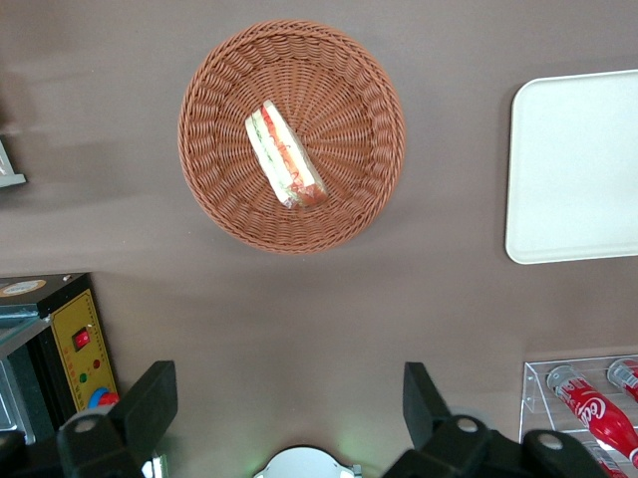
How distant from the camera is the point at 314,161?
548 millimetres

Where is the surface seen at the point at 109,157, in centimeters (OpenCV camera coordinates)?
(-30.9, -12.6, 55.9)

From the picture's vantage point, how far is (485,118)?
0.540 m

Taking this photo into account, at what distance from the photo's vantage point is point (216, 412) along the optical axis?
68.6 cm

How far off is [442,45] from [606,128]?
263mm

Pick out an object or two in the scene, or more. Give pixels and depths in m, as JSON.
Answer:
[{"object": "basket", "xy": [349, 90], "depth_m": 0.523}, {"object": "sandwich", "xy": [284, 159], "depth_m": 0.463}, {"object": "yellow panel", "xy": [75, 349], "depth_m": 0.554}]

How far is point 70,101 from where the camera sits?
537mm

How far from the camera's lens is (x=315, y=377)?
664 mm

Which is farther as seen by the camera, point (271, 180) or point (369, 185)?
point (369, 185)

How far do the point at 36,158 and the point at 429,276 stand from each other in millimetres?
613

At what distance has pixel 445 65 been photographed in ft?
1.709

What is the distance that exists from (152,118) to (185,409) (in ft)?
1.621

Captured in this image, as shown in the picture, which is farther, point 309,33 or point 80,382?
point 80,382

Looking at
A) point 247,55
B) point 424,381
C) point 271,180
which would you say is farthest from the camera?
point 247,55

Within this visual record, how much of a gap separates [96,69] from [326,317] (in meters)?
0.489

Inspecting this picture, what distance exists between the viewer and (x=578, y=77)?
52.2 cm

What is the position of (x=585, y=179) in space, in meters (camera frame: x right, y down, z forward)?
(0.386, -0.094, 0.561)

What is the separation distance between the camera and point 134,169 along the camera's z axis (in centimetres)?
56.4
